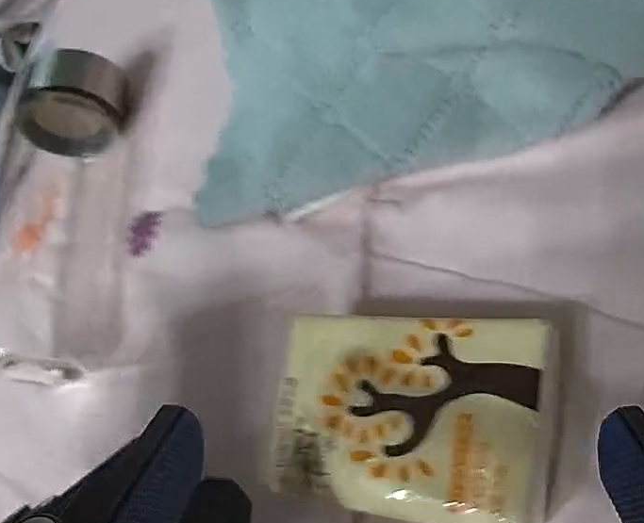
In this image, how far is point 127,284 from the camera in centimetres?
26.1

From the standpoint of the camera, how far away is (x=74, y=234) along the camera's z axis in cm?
30.5

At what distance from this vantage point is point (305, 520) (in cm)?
17.1

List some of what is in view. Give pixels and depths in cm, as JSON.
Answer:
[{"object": "grey cloth", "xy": [432, 44], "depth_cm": 15.9}, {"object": "cream tissue pack", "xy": [414, 419], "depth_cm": 13.2}]

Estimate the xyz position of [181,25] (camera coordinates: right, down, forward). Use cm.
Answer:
(-8.4, -13.5, 31.1)

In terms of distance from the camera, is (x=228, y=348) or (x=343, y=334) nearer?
(x=343, y=334)

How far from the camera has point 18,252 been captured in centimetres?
33.9

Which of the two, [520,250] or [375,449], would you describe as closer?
[375,449]

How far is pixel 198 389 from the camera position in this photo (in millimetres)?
215

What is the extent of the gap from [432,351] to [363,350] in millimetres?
19

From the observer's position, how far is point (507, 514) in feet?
0.37

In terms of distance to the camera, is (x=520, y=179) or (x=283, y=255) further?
(x=283, y=255)

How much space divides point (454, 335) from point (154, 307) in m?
0.15

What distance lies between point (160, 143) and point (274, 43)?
4.17 inches

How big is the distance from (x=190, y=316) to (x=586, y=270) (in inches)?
5.92

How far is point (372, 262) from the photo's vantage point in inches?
7.32

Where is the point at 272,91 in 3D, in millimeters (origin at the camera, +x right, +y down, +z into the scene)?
(-19, -61, 204)

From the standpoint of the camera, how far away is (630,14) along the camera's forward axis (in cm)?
11.8
